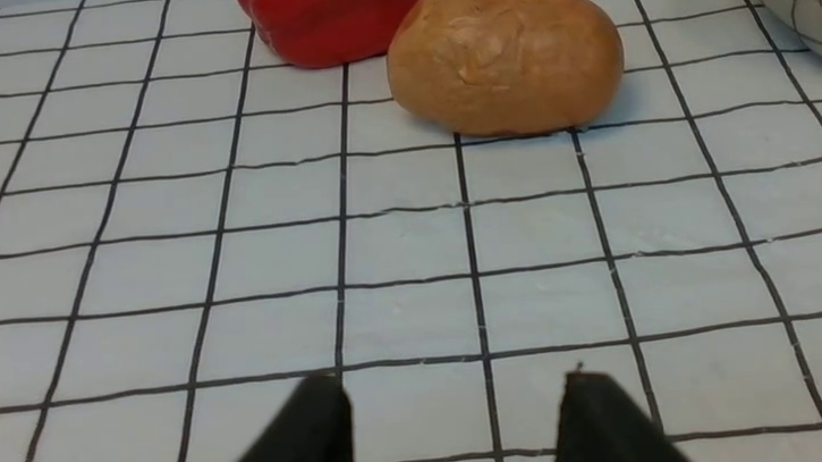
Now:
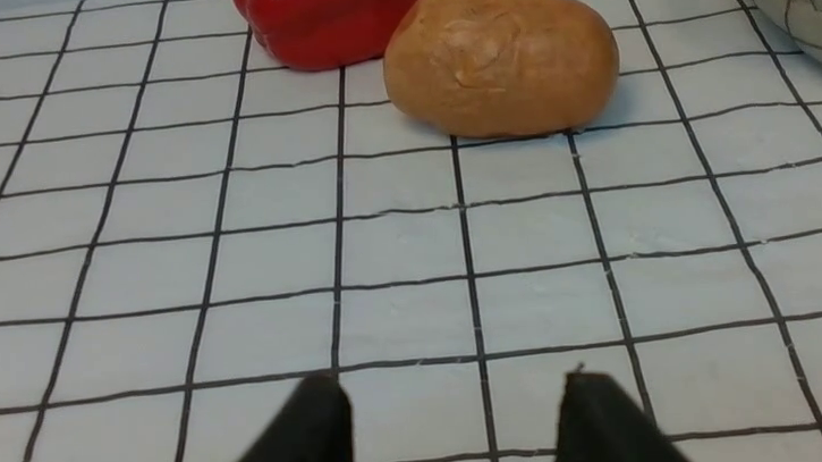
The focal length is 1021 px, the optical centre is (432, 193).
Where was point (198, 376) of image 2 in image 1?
[202, 375]
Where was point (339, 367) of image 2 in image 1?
[343, 366]
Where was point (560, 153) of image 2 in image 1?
[564, 151]
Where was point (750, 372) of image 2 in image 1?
[755, 372]
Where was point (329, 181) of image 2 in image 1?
[332, 179]
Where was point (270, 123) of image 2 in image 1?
[273, 120]
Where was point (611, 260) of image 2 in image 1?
[616, 259]
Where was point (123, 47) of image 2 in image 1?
[125, 44]
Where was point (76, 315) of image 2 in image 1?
[79, 313]
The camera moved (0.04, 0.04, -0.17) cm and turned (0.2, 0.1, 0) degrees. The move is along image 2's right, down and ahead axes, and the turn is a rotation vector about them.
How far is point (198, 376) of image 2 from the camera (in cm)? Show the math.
Match in image 1: (202, 375)
Lens distortion: small
With the camera's turn undone = (202, 375) rotated by (-0.2, -0.1, 0) degrees = (200, 379)
Shift in y = 379 − 376 = 3 px, too small to triangulate
Depth by eye ≈ 32.3 cm
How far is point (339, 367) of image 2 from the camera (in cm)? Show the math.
Match in image 1: (343, 366)
Lens distortion: small
With the camera's turn undone = (343, 366) rotated by (-0.2, -0.1, 0) degrees = (341, 370)
Shift in y = 370 − 367 = 3 px, too small to triangulate
Depth by eye ≈ 32.0 cm
